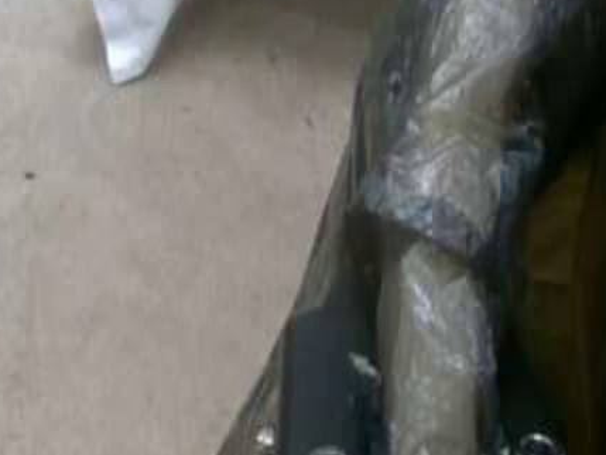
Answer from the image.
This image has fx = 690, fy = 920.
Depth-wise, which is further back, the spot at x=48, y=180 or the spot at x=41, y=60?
The spot at x=41, y=60.
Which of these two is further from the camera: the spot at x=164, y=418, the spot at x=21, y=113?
The spot at x=21, y=113.
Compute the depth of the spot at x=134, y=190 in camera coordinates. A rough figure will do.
74 cm.
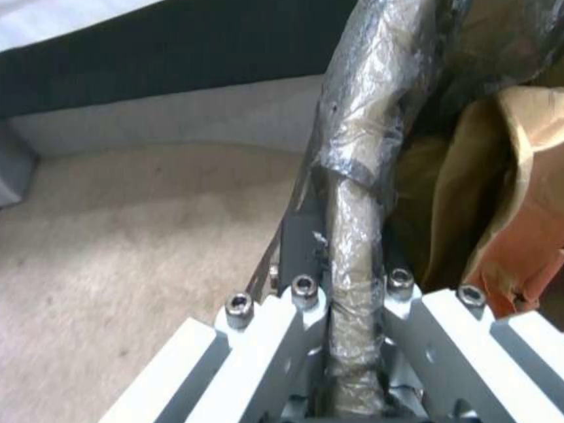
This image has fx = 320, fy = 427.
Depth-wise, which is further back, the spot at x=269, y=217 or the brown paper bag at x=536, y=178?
The spot at x=269, y=217.
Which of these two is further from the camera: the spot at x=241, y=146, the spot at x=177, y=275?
The spot at x=241, y=146.
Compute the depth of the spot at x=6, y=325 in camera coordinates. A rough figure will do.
53 cm.
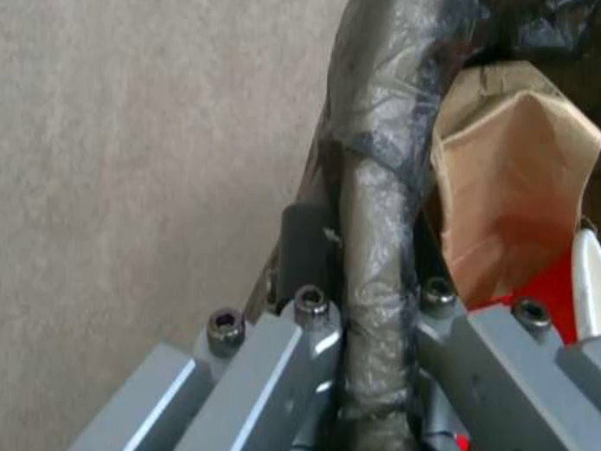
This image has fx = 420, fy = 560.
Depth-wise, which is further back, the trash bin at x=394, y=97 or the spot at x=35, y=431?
The spot at x=35, y=431.
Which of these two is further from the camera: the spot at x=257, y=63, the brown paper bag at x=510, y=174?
The spot at x=257, y=63.
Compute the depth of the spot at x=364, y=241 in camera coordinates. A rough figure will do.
11 cm.
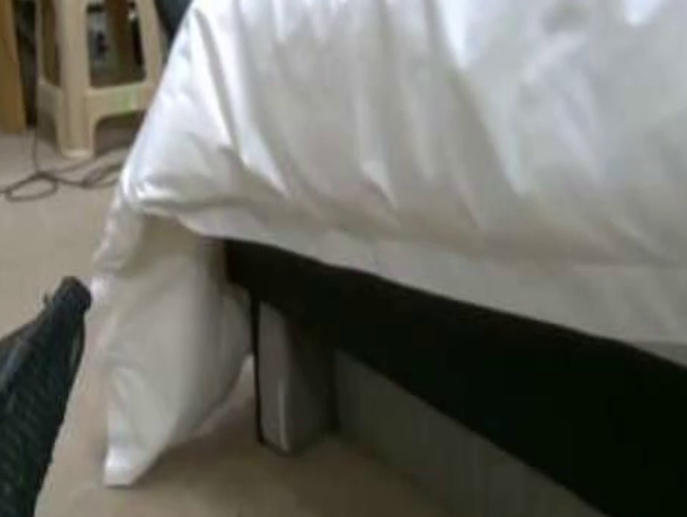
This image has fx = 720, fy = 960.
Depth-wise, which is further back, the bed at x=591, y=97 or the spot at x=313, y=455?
The spot at x=313, y=455.
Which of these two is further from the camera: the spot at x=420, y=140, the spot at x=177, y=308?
The spot at x=177, y=308.
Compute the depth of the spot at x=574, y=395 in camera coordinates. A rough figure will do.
57 cm.
